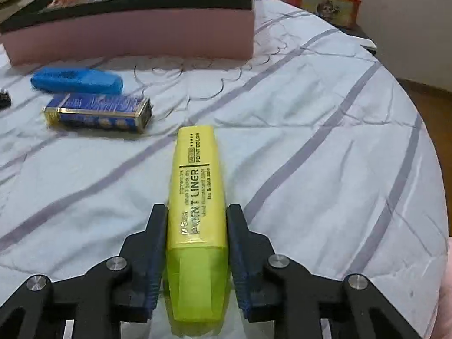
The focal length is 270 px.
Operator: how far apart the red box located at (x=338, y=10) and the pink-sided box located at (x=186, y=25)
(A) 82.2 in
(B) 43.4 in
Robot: (B)
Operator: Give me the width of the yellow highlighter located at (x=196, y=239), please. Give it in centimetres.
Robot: 2.3 cm
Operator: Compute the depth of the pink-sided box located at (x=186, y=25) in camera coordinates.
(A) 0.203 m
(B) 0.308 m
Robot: (A)
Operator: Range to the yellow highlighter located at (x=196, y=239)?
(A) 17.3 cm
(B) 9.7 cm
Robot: (B)
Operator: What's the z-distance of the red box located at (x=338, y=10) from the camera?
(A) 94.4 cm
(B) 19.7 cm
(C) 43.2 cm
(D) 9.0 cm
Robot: (A)
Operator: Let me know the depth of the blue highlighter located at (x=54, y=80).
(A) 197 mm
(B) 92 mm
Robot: (A)
